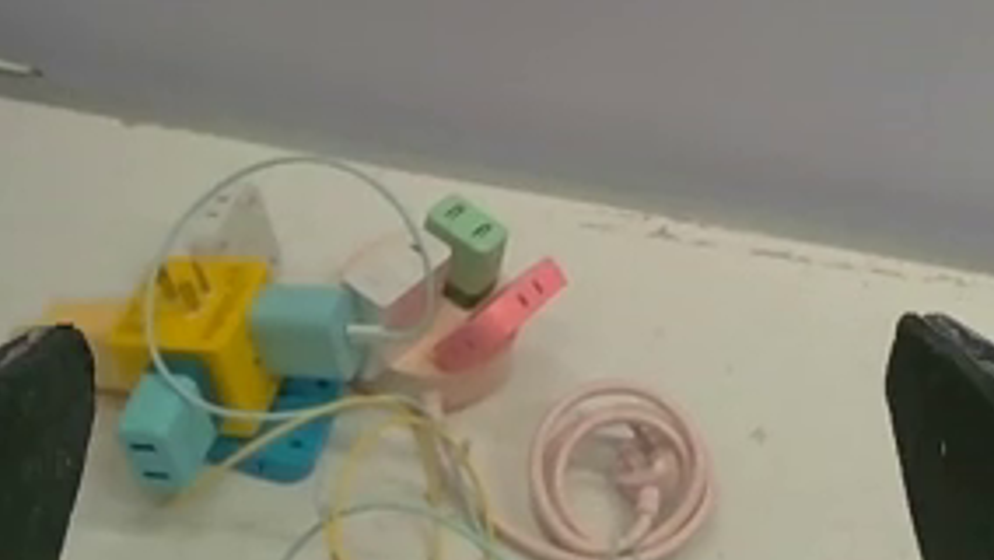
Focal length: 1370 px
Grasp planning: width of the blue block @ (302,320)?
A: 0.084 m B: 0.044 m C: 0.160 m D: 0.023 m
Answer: B: 0.044 m
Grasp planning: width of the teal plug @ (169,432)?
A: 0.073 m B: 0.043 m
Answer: B: 0.043 m
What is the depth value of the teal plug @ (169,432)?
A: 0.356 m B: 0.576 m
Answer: B: 0.576 m
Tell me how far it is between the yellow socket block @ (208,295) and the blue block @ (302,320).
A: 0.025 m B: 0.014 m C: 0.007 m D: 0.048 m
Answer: D: 0.048 m
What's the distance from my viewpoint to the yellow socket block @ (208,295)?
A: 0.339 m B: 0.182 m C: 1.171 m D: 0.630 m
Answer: D: 0.630 m
